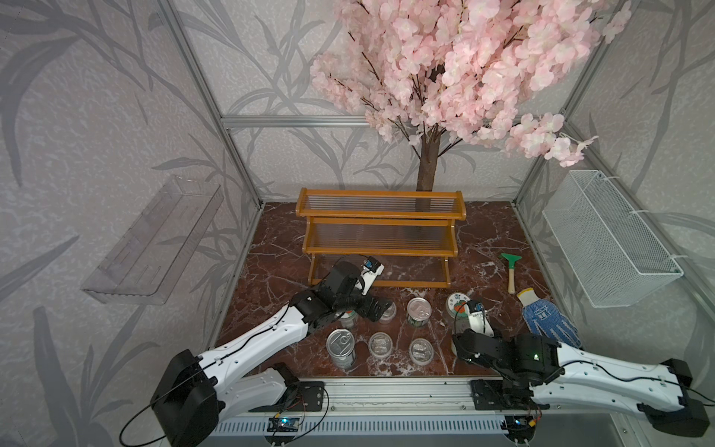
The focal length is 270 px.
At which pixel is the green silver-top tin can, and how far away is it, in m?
(419, 309), 0.854 m
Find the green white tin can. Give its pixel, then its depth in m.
(341, 344), 0.735 m
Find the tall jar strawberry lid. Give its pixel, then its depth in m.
(351, 319), 0.824 m
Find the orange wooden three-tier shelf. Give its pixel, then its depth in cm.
(411, 233), 113.0 cm
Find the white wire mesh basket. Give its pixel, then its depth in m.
(618, 254), 0.623 m
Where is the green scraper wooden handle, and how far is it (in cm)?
(512, 259), 99.9 cm
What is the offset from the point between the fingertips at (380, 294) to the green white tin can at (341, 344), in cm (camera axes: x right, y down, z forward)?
-10.6, 11.9, -5.5
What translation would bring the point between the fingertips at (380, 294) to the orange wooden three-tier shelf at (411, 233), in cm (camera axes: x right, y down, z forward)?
13.3, -16.3, 34.0
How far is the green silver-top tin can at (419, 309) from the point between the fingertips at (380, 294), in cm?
15.1
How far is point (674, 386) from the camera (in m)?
0.453
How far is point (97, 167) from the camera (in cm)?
56.0
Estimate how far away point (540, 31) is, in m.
0.415
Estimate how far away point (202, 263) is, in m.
0.902
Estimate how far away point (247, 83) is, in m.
0.883
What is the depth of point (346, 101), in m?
0.751
